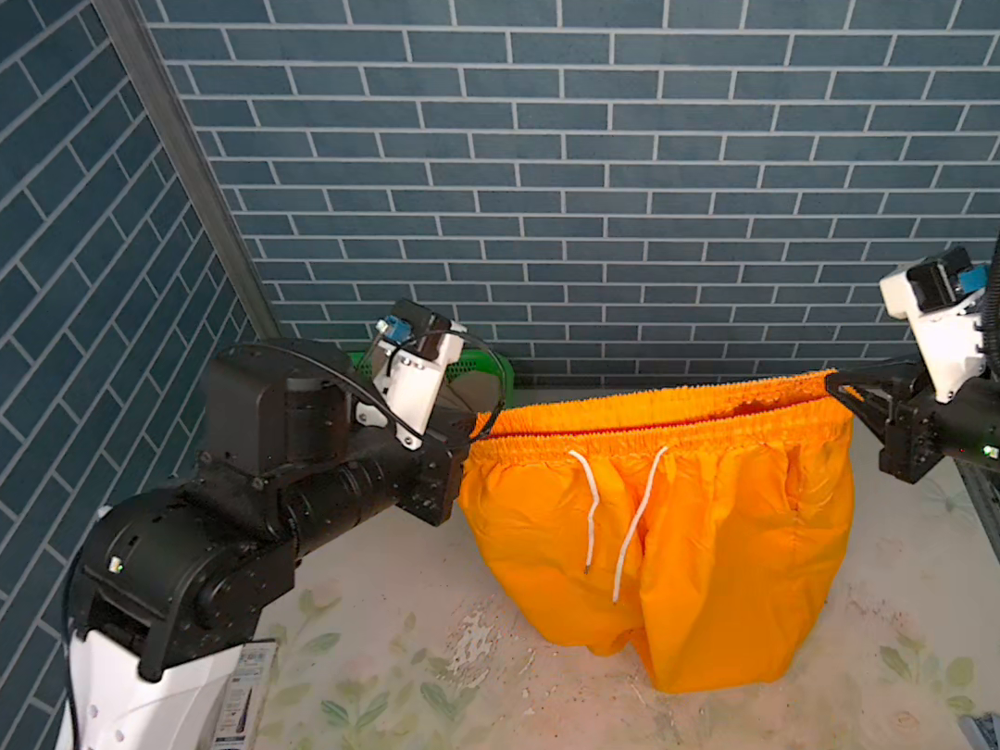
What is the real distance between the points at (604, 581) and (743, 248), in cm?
61.6
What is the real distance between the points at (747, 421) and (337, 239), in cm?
78.9
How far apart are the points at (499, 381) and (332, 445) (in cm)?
78.6
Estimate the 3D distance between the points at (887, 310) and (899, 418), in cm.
7.4
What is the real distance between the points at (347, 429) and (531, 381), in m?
0.92
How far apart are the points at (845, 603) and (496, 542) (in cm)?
56.2
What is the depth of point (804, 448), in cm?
57.3
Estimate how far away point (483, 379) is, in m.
1.18
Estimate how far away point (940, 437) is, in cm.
46.1
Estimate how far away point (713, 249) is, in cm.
106.3
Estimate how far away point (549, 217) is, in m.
1.02
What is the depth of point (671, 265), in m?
1.08
